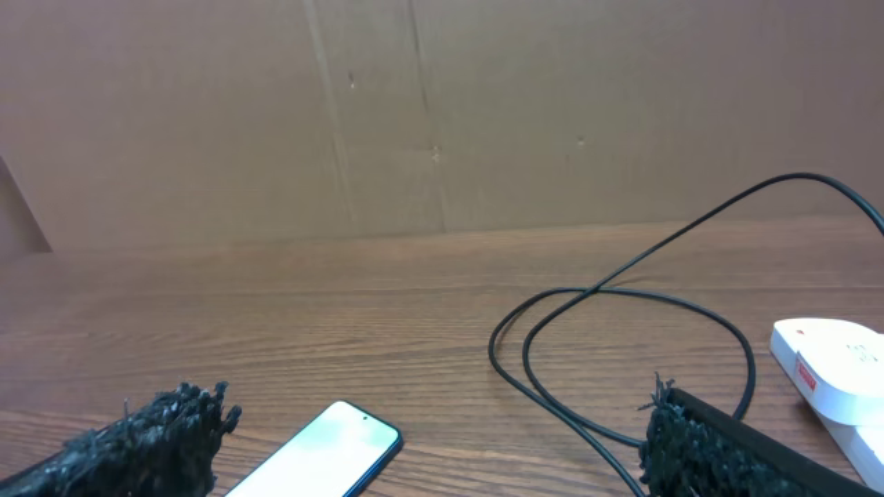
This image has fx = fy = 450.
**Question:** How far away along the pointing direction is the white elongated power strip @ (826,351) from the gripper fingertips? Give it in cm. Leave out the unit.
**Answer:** 16.5

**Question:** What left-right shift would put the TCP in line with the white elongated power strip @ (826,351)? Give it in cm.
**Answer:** right 25.3

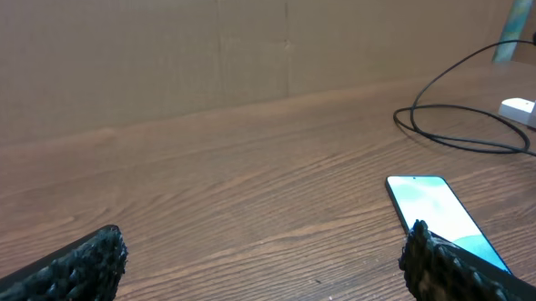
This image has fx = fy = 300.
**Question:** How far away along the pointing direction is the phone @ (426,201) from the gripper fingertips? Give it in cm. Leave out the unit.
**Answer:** 21.0

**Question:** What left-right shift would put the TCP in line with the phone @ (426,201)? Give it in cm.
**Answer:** right 18.5

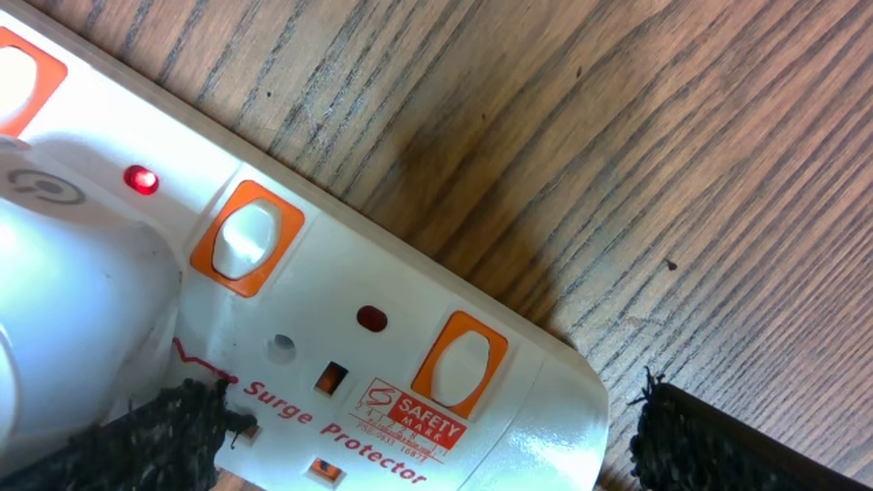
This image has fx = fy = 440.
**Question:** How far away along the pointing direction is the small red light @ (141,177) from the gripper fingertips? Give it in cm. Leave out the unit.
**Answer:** 1.5

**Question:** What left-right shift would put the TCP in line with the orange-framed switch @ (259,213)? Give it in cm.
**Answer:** left 3.7

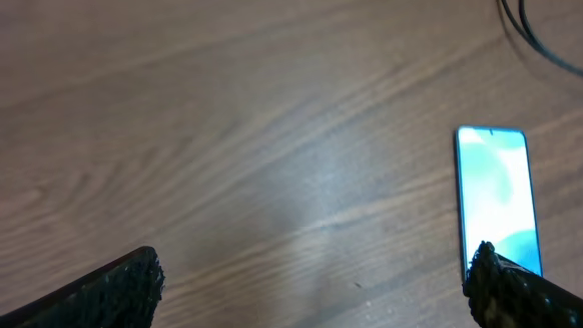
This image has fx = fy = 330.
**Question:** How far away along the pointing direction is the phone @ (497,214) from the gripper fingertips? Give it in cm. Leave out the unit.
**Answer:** 18.4

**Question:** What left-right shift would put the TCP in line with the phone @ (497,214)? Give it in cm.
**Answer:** right 17.0

